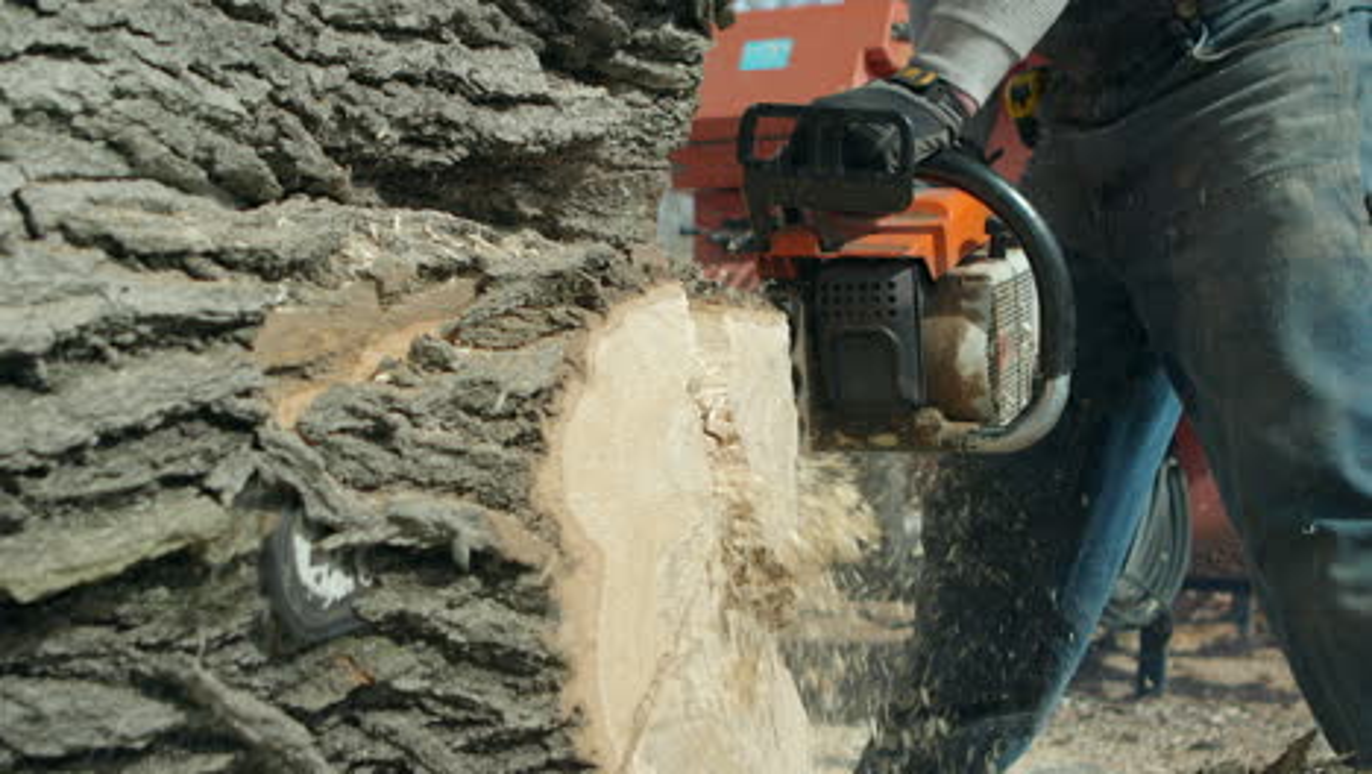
Prompt: Ranking the chainsaw and the spot at (x=1127, y=414) by distance from the camera, which comes out farther? Format: JSON
Response: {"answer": "spot at (x=1127, y=414)"}

Prompt: In this image, is the chainsaw engine housing over 360 cm away from the camera? Format: JSON
Response: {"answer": false}

Prompt: What's the z-distance of the chainsaw handle @ (x=1045, y=288) from the camera (centimeters)? Format: JSON
Response: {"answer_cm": 162}

Prompt: From where this photo was taken, how far away is the orange chainsaw body (centimeters)? Format: JSON
Response: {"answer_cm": 161}

Prompt: Which is nearest the camera out of the spot at (x=238, y=247) and the spot at (x=1115, y=335)? Format: JSON
Response: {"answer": "spot at (x=238, y=247)"}

